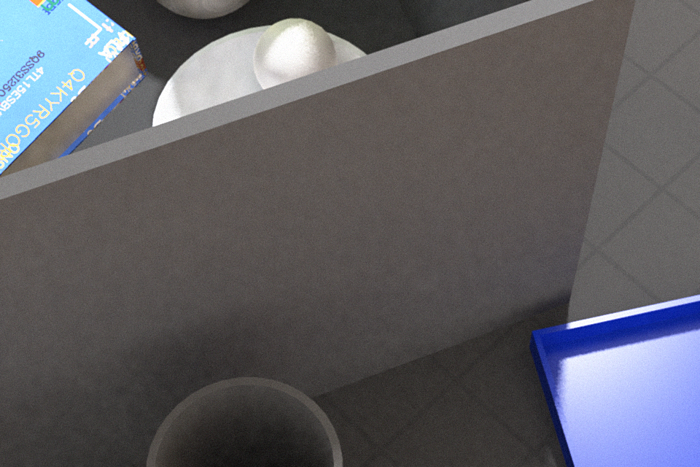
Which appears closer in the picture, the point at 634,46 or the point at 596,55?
the point at 596,55

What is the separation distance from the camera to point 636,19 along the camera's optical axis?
0.719 m

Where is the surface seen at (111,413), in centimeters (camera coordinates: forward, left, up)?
(56.3, 9.4, -7.1)

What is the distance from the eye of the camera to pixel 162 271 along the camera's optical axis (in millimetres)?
487

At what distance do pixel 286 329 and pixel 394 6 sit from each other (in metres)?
0.230

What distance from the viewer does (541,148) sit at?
515 mm

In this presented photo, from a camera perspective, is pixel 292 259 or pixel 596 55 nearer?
pixel 596 55

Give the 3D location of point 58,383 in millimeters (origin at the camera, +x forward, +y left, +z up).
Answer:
(526, 107, -55)

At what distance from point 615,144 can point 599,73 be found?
7.90 inches

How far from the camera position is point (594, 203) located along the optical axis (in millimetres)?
666

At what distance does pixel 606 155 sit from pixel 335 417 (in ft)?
0.602

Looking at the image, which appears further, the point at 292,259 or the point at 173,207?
the point at 292,259

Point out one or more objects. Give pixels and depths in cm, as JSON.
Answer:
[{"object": "ball", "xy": [292, 52], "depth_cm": 65.5}]

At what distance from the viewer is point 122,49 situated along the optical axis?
51.4cm

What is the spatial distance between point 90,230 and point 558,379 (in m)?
0.250

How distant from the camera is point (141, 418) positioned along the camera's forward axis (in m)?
0.577

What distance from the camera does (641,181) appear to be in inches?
26.44

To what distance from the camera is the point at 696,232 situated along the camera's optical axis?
2.156 ft
